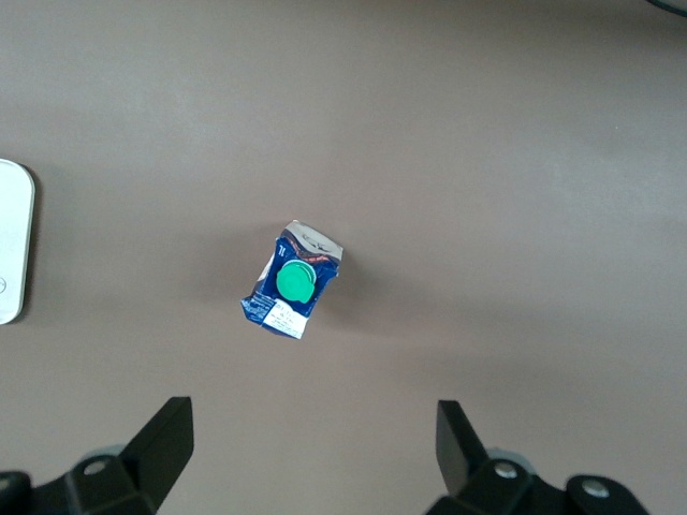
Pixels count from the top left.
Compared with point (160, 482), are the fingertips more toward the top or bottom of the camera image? top
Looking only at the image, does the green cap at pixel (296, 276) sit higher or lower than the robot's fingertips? higher
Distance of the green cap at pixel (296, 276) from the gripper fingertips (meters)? 0.19m
